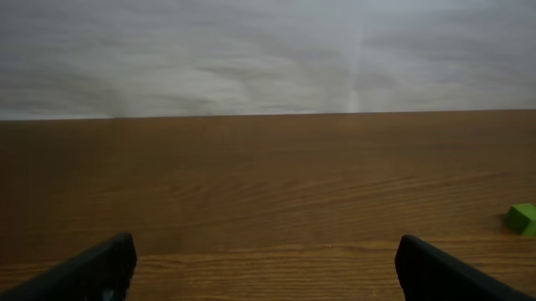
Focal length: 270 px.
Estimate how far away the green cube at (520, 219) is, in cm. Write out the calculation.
Physical span: about 3.6 cm
Opposite edges: (520, 204), (520, 234)
Span in the image = 234 - 204 = 30 px
Distance from the camera = focal length * physical span / span in the image = 270 * 3.6 / 30 = 32.4 cm
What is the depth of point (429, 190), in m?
0.402
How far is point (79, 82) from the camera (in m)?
0.583
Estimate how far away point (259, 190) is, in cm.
40.2
